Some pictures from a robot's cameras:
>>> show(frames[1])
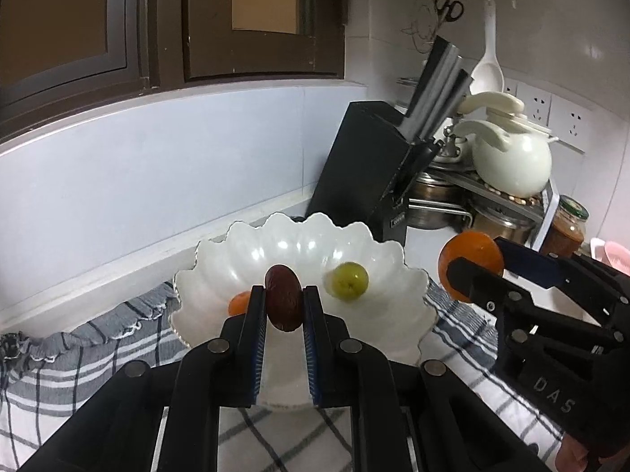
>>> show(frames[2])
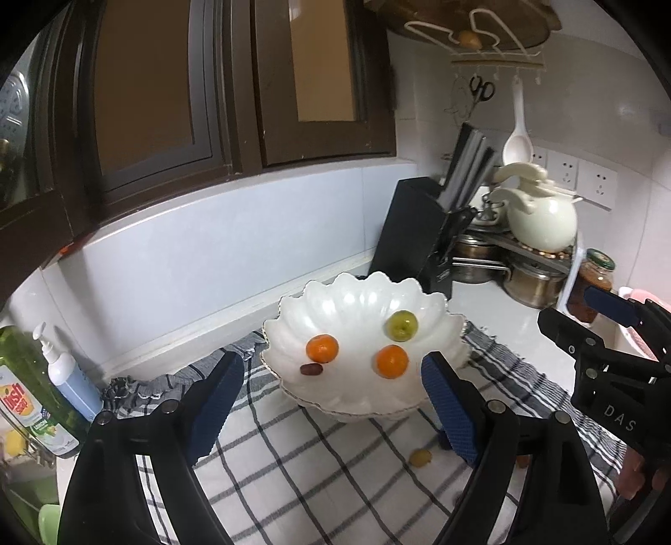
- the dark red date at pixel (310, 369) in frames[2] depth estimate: 344 mm
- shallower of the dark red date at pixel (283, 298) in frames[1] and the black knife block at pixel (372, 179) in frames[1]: The dark red date
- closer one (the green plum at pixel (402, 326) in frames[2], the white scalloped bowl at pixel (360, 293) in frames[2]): The green plum
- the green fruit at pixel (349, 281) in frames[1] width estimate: 53 mm
